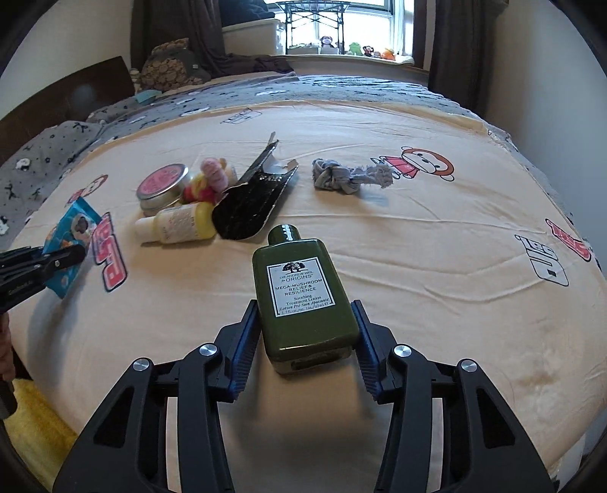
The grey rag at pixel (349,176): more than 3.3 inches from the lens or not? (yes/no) Yes
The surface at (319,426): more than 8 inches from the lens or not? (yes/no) No
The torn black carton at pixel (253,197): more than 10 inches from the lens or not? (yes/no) No
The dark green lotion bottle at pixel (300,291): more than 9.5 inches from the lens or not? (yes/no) No
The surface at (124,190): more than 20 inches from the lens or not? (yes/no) No
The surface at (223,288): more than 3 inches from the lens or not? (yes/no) Yes
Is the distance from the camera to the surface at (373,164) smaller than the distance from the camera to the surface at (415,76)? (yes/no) Yes
